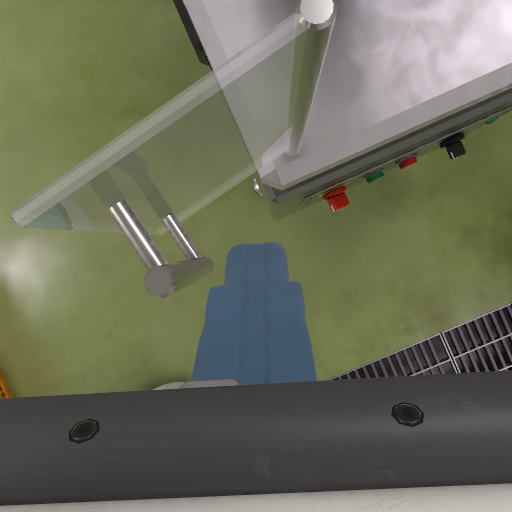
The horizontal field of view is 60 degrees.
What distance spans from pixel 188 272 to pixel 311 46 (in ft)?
0.320

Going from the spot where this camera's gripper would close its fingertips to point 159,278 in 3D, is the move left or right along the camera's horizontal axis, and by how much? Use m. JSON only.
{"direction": "left", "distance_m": 0.036}

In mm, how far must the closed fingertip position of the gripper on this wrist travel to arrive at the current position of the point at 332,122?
193

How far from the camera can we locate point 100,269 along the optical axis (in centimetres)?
125.2

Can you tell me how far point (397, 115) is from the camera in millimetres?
319

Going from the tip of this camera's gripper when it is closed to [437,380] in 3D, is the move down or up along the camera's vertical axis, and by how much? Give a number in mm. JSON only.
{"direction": "down", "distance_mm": 16}

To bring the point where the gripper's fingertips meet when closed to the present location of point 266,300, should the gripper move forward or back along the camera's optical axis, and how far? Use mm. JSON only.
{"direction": "back", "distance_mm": 41}

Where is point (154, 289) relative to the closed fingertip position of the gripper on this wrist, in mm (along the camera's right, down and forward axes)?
(-37, 8, -4)

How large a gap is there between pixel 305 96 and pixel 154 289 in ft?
0.334

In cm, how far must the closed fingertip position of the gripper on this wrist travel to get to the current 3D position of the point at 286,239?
106.7

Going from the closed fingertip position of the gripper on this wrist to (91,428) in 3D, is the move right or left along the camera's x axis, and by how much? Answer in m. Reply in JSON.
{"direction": "left", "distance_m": 0.027}

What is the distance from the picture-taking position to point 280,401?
72 millimetres

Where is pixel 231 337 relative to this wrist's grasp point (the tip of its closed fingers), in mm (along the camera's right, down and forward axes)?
(-7, 16, -55)

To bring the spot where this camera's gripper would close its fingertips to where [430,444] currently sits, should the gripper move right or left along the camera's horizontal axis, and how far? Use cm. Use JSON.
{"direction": "right", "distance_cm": 2.4}

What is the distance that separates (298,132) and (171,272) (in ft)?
0.421

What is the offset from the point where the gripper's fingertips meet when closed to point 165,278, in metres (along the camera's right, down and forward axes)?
(-0.033, 0.004, -0.004)

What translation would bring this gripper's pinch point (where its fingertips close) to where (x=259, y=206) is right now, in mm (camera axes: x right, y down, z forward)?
(9, -141, 1063)

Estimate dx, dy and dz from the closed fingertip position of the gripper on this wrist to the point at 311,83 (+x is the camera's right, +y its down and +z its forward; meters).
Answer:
(0.021, -0.071, 0.009)

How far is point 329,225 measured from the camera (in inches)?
48.04

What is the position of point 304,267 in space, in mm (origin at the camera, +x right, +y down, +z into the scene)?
(134, 32, 1227)
